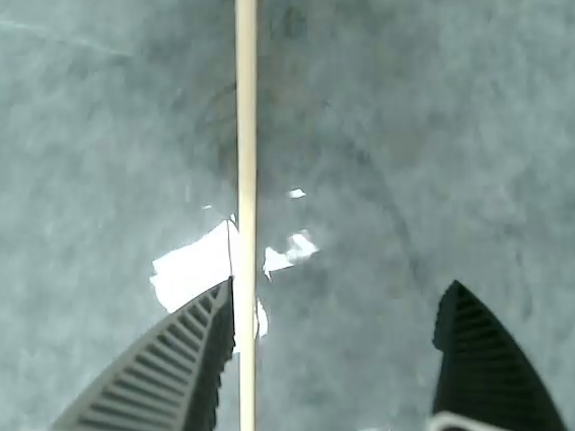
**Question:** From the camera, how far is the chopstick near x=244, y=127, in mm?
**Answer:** The chopstick near x=244, y=127 sits about 145 mm away.

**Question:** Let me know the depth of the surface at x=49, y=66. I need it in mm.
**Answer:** Around 137 mm.

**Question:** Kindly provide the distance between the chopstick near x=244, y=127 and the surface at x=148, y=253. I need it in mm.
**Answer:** Roughly 56 mm in a straight line.

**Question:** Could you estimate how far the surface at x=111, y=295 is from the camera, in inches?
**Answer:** About 6.4 in from the camera.

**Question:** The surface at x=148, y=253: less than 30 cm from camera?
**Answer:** Yes

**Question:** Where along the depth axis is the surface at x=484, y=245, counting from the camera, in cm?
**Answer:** Somewhere near 16.2 cm.

